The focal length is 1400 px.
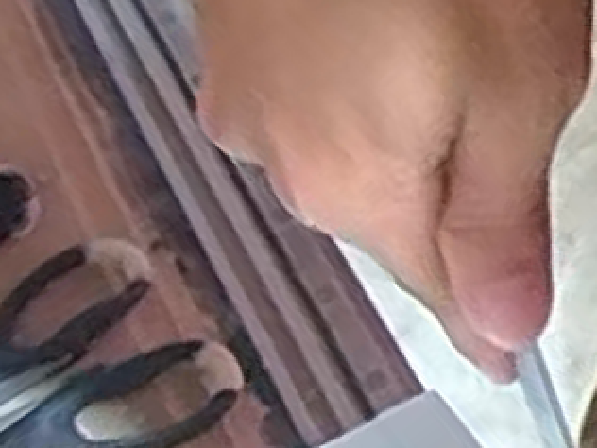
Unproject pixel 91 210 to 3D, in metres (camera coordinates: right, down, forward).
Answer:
(-0.096, -0.006, 0.650)

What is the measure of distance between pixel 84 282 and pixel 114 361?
47 mm

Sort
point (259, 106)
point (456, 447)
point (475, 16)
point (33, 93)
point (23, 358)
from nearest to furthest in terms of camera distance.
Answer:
point (475, 16)
point (259, 106)
point (456, 447)
point (23, 358)
point (33, 93)

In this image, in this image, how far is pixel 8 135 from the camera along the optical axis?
691mm

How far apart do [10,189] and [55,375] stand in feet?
0.329

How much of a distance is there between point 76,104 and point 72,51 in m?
0.048

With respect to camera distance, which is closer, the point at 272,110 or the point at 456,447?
the point at 272,110

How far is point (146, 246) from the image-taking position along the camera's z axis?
64.0 centimetres

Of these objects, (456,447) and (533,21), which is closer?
(533,21)

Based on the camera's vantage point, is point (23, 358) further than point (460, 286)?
Yes

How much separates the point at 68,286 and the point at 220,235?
3.61 inches

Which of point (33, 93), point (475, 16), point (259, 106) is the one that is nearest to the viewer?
point (475, 16)

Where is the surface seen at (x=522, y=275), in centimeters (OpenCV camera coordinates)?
(4.8, 1.1, 30.2)

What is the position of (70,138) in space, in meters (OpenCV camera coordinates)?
(-0.112, -0.042, 0.690)

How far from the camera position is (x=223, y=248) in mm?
666

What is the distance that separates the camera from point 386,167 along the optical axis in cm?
28.1

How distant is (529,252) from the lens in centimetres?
30.1

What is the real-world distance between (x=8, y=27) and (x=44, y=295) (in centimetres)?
20.5

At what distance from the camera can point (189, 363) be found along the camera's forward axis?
0.584 metres

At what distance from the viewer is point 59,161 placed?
67.4 cm

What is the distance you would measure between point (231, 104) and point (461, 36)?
0.058 meters

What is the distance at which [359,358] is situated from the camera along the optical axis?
71.1cm

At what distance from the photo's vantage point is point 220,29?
0.287m
